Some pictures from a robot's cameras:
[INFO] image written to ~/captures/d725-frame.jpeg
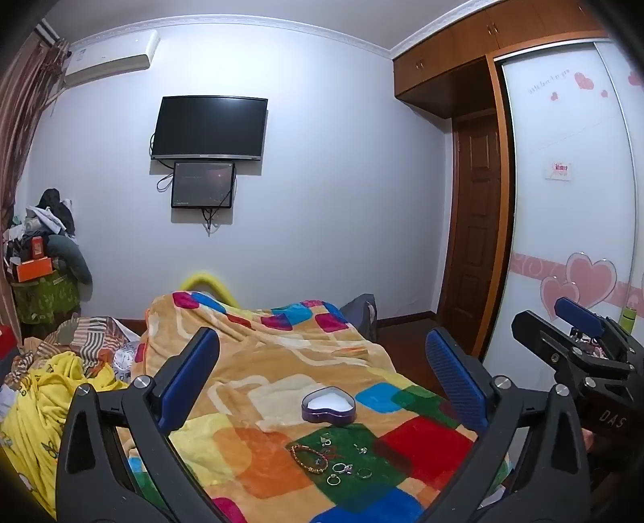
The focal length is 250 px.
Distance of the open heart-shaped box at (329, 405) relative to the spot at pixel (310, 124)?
about 1.68 m
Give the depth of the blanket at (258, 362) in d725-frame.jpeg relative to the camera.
about 0.54 m
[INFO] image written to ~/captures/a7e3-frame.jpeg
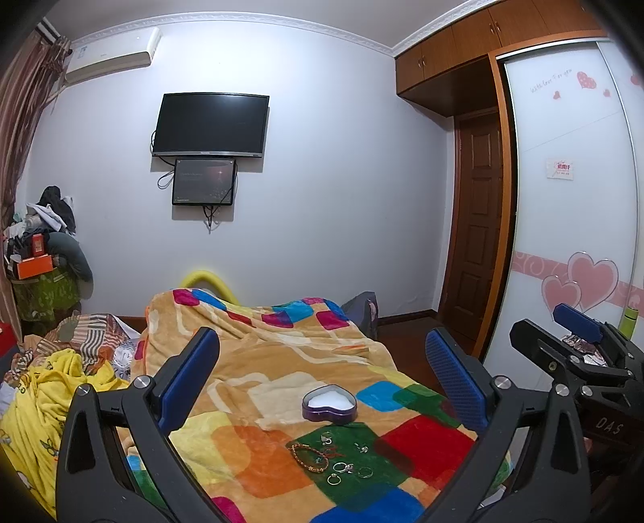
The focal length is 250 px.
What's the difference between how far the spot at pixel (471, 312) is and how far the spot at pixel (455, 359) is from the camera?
about 1.75 m
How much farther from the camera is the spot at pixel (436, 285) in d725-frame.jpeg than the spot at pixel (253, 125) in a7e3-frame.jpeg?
0.91 m
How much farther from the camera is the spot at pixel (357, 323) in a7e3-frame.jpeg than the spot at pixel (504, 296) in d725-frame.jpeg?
0.61 m
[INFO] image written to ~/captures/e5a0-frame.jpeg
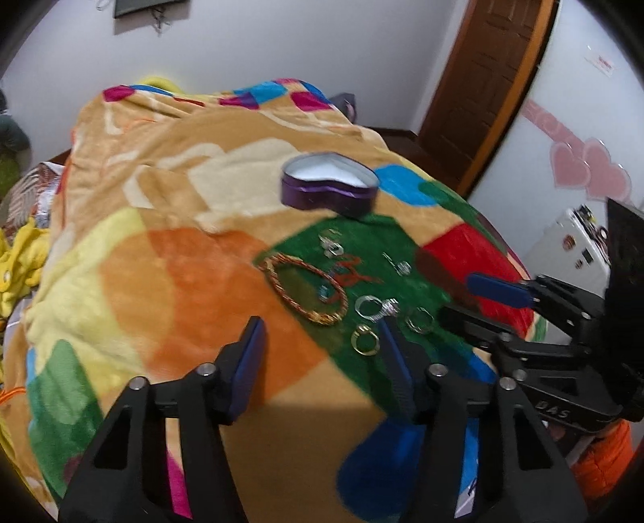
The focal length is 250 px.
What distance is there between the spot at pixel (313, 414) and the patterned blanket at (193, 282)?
about 0.10 m
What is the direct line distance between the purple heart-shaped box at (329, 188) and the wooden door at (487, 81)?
about 1.93 m
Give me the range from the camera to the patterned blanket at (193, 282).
about 0.13 m
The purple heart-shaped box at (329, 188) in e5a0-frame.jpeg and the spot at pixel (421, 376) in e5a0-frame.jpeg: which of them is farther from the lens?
the purple heart-shaped box at (329, 188) in e5a0-frame.jpeg
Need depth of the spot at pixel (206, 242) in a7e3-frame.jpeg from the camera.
about 1.47 m
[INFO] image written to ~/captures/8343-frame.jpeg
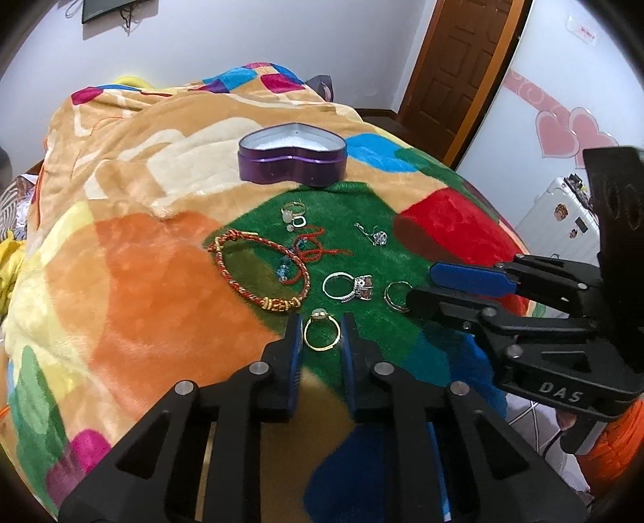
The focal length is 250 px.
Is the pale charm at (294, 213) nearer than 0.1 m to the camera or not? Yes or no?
no
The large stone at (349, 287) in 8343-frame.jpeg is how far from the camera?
about 0.15 m
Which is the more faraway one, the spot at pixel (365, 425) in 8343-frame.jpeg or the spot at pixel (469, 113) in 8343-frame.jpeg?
the spot at pixel (469, 113) in 8343-frame.jpeg
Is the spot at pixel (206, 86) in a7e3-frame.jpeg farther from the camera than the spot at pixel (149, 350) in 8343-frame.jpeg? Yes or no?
yes
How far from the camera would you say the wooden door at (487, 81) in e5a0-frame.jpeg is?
about 1.13 m
